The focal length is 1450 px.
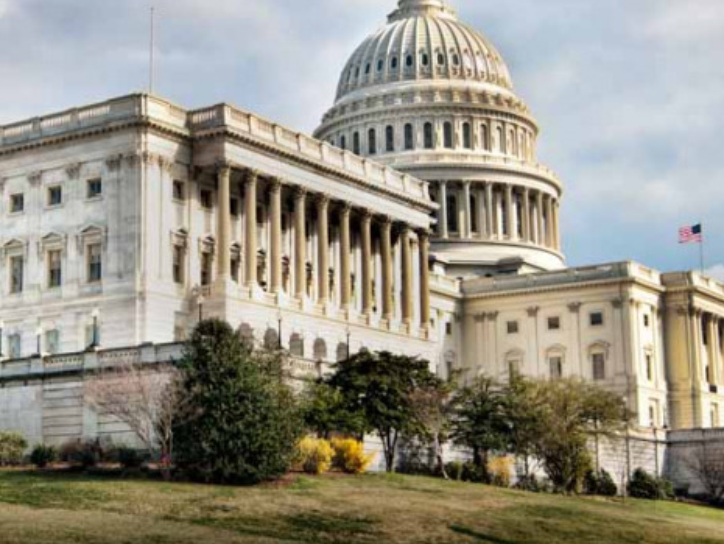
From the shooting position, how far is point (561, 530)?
172 ft

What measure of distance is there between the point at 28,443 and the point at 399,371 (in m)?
17.9

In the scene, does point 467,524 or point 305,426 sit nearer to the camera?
point 467,524

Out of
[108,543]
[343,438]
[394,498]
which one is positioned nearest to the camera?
[108,543]

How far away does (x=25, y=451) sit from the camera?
213ft

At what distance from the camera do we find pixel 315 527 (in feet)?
153

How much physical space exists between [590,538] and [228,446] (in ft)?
44.8

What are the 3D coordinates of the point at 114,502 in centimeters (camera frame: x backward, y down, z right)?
(-4813, 769, -823)

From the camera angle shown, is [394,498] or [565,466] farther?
[565,466]

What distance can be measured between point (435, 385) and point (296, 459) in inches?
537

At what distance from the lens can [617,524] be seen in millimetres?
55571

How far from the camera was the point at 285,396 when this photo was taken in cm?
5924

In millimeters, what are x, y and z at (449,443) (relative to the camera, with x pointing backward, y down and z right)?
(-76790, 8913, 4480)

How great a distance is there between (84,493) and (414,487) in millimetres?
15911

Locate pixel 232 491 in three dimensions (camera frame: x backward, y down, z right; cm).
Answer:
(-5249, 792, -467)

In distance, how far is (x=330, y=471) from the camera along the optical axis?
63319mm

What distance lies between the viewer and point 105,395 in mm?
61517

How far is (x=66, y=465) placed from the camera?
5985 centimetres

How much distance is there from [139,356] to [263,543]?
83.1ft

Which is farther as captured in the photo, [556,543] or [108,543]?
[556,543]

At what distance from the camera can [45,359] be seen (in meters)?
68.5

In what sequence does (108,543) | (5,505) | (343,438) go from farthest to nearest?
(343,438)
(5,505)
(108,543)

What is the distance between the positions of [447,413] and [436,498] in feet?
57.1
